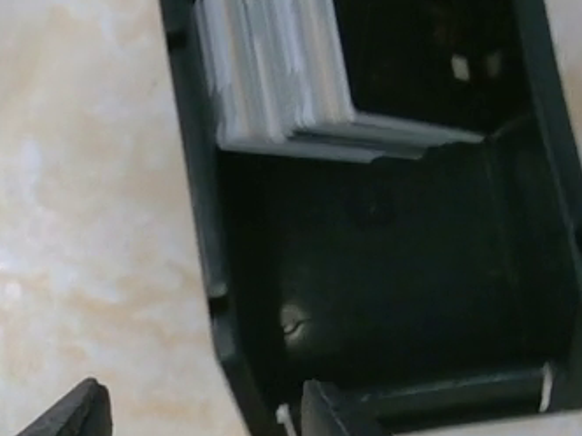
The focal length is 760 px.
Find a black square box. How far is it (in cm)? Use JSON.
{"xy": [405, 275], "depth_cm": 30.7}
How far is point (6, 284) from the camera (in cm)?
33.8
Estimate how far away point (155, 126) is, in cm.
33.2
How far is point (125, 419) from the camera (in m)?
0.325
